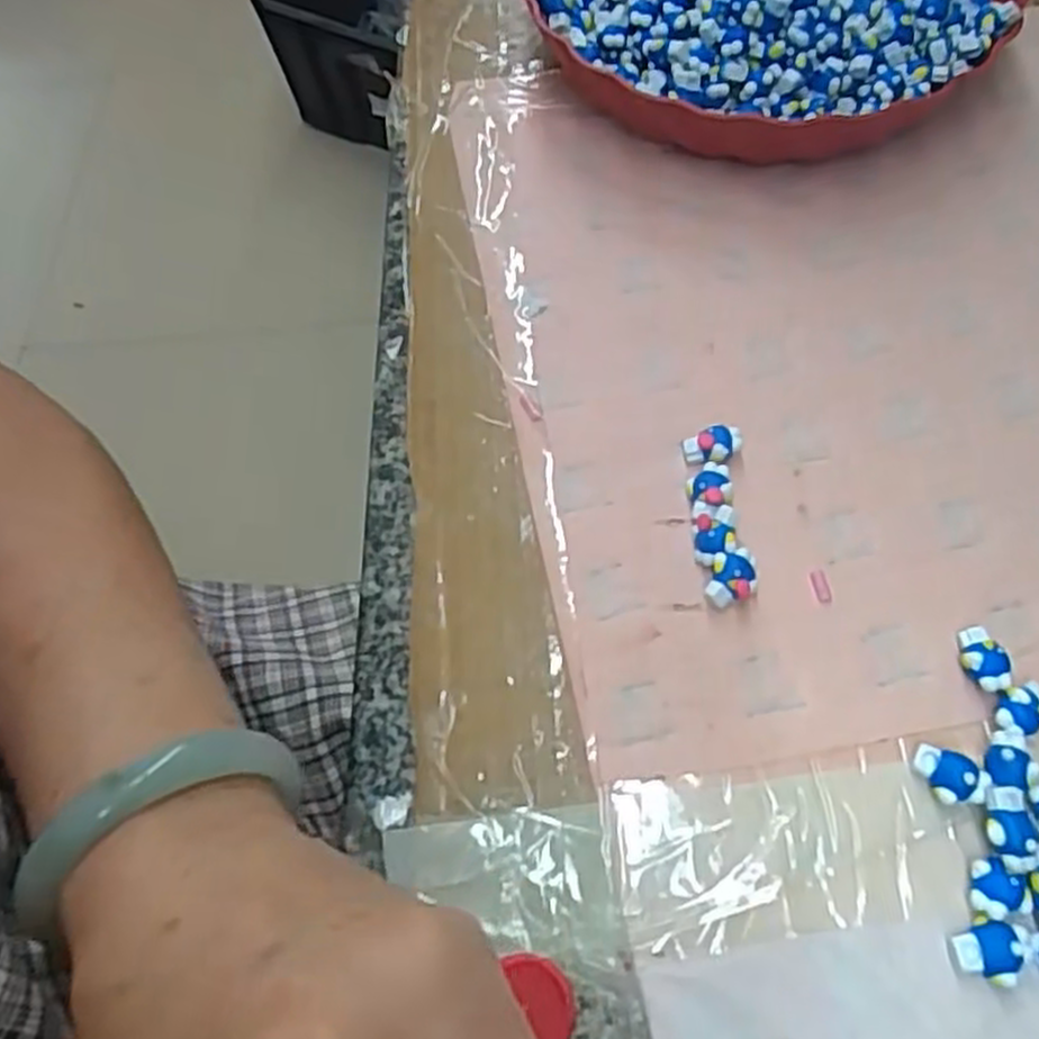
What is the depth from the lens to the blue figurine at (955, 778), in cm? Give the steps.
Edge pixels: (916, 774), (986, 775)
Actual size parallel to the image plane ≈ 2.2 cm
Size in pixels = sqrt((986 - 916)^2 + (775 - 774)^2) = 70 px
Focal length ≈ 860 px
Distance = focal length * actual size / size in pixels = 860 * 2.2 / 70 = 27.0 cm
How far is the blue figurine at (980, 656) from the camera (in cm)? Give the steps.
Edge pixels: (957, 634), (1009, 687)
Actual size parallel to the image plane ≈ 2.5 cm
Size in pixels = sqrt((1009 - 957)^2 + (687 - 634)^2) = 74 px
Distance = focal length * actual size / size in pixels = 860 * 2.5 / 74 = 29.1 cm
